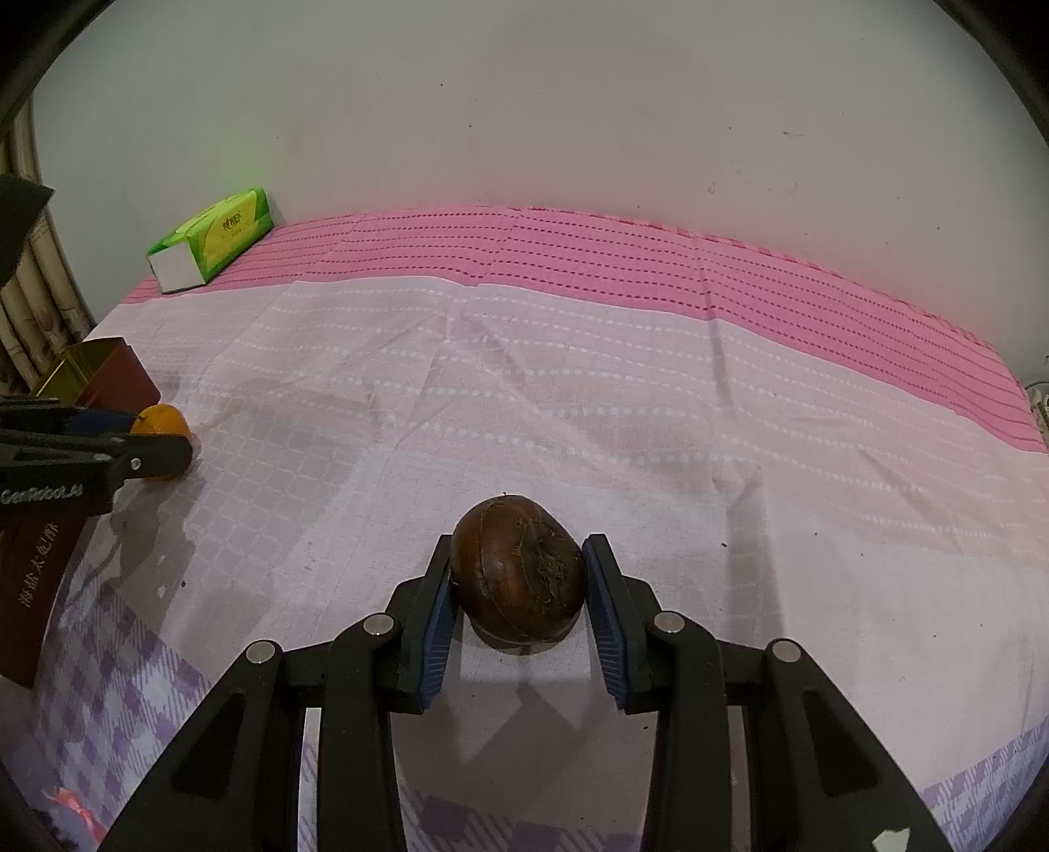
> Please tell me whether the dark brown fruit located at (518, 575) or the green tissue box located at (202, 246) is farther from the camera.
The green tissue box
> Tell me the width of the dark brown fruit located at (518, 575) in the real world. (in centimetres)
About 3.5 centimetres
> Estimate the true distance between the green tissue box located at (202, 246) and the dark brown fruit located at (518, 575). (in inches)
About 17.0 inches
